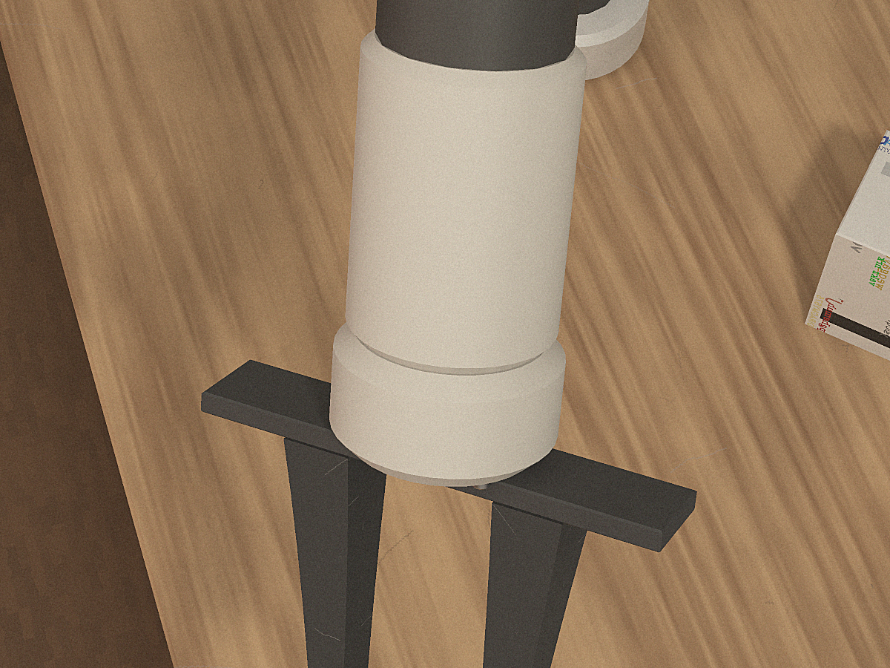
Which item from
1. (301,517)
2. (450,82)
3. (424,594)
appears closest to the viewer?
(450,82)

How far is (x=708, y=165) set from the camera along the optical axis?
98.1 centimetres

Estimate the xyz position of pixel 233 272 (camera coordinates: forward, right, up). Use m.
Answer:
(0.946, -0.098, 0.029)

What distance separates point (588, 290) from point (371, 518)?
0.427m

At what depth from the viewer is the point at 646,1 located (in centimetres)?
99.0

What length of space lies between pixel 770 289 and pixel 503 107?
521 mm

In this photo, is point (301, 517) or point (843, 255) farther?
point (843, 255)

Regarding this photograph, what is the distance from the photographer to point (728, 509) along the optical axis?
2.918 ft

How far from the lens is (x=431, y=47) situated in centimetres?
44.5

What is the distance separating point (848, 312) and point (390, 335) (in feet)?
1.577

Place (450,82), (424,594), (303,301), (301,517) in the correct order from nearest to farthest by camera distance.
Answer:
1. (450,82)
2. (301,517)
3. (424,594)
4. (303,301)

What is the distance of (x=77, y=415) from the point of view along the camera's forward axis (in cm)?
184.1

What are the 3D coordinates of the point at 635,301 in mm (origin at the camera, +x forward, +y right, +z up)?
(942, 88, 15)

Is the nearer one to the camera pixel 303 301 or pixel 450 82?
pixel 450 82

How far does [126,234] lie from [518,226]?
52.3 cm

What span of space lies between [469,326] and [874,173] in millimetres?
462

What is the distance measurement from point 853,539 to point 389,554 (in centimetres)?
20.2

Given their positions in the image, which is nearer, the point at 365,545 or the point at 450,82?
the point at 450,82

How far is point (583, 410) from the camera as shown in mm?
913

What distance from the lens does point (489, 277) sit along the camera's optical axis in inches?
18.21

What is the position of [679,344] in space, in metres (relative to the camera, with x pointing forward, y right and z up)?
(0.931, 0.108, -0.005)

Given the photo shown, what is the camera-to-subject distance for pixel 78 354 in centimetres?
187.2

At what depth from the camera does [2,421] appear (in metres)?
1.836
